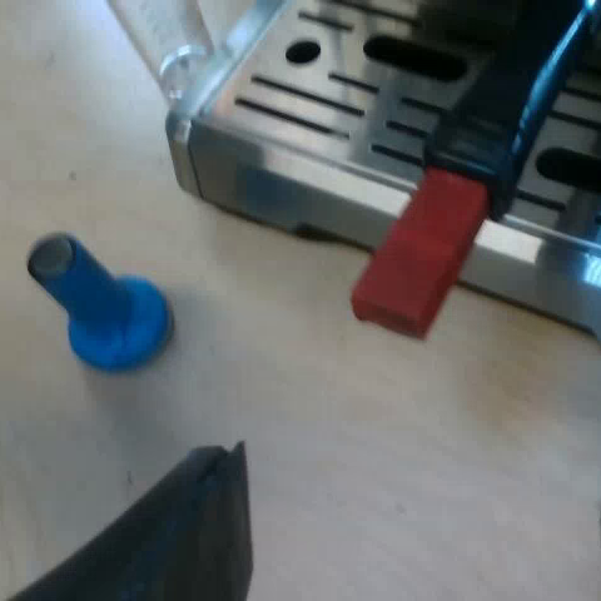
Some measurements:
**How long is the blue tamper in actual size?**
About 0.073 metres

